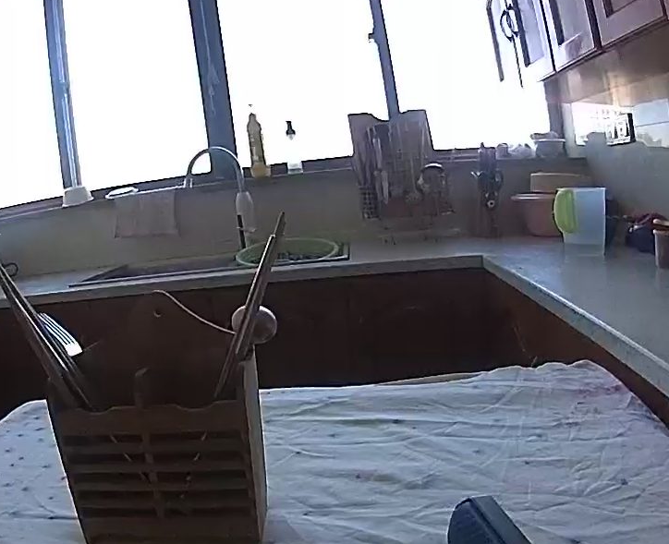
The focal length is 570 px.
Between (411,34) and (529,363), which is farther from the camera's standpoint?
(411,34)

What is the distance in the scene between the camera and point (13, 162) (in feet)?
7.090

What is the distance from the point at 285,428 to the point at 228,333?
203 mm

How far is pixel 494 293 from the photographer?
4.327 ft

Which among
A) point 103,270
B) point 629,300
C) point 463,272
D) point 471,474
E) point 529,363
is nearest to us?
point 471,474

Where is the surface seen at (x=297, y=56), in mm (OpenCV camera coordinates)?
(-114, -830, 2090)

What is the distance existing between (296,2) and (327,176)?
0.747m

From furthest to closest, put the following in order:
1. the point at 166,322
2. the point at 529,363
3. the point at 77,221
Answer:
the point at 77,221 → the point at 529,363 → the point at 166,322

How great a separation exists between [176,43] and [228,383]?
6.738 ft

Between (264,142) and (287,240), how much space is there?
1.505 feet

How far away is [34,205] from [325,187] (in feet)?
3.950

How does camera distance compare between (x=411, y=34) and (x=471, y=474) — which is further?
(x=411, y=34)

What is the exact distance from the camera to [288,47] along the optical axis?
6.846 feet

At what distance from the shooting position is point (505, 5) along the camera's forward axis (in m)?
1.634

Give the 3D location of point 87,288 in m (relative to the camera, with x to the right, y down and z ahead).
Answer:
(-0.686, 0.039, 1.485)

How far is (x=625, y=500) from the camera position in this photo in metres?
0.389

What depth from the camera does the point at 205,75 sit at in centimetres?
209.0

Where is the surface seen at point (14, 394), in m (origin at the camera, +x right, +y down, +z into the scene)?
(-0.975, 0.371, 1.520)

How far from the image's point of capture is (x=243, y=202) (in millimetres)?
1838

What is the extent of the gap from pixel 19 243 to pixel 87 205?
34.2cm

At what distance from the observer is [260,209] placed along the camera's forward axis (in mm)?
1950

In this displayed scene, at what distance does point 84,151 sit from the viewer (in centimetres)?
216.7

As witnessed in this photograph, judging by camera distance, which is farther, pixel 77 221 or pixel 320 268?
pixel 77 221
